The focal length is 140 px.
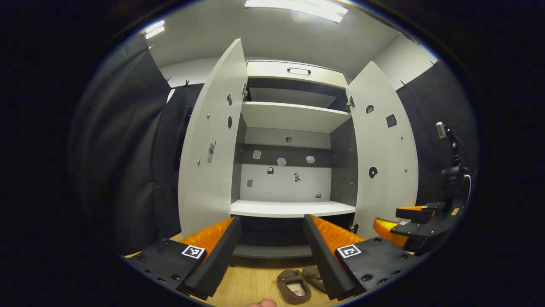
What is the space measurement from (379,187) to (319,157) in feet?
1.533

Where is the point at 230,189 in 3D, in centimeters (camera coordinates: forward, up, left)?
(44.8, -13.5, 14.2)

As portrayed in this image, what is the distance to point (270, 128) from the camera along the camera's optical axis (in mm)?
790

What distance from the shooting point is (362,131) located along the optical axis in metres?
0.434

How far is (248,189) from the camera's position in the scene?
751 mm

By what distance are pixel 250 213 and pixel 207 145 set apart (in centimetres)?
32.0

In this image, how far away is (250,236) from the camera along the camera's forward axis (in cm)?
61.7

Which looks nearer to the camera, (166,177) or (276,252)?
(276,252)

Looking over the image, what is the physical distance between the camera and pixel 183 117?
2.992 ft

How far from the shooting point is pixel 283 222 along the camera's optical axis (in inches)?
27.26

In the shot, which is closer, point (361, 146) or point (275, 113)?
point (361, 146)

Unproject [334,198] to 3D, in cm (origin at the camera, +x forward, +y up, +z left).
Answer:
(66.7, -26.6, -34.7)

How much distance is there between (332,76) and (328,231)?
0.798 m

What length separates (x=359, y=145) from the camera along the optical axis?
18.26 inches

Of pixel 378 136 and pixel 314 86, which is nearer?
pixel 378 136

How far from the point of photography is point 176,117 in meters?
0.897

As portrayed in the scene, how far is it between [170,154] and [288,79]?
3.271ft

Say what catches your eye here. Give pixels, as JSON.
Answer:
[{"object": "wooden floor", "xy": [251, 279]}]
